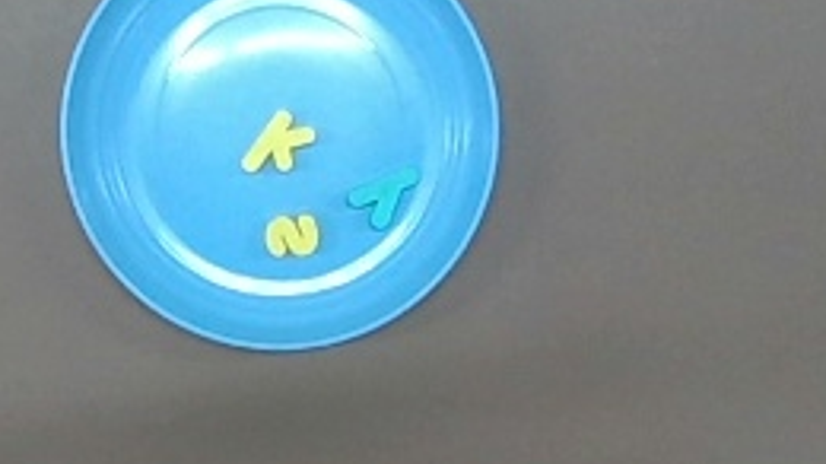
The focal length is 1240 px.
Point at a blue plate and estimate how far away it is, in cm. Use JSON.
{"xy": [281, 90], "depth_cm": 56.9}
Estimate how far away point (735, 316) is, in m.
0.590
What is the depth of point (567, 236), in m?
0.585
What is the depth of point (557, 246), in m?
0.586
